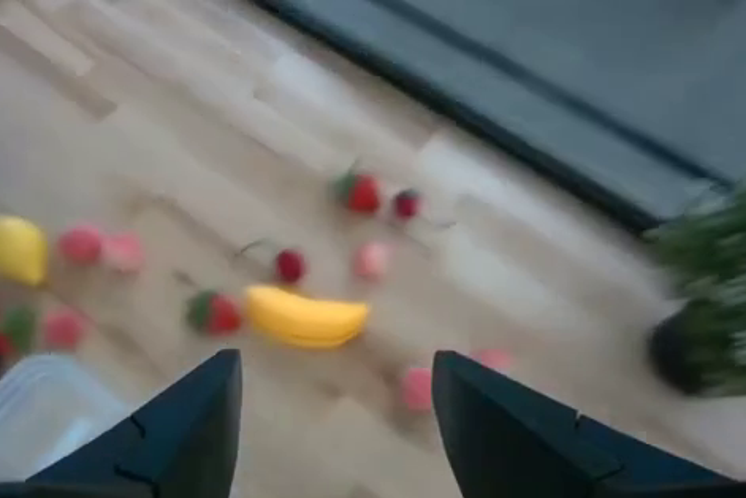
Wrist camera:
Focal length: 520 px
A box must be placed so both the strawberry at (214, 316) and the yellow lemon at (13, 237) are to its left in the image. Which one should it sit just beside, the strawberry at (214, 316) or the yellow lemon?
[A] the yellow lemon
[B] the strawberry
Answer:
B
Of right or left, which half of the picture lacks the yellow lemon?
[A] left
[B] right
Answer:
B
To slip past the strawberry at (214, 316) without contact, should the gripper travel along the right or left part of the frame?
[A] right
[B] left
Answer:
A
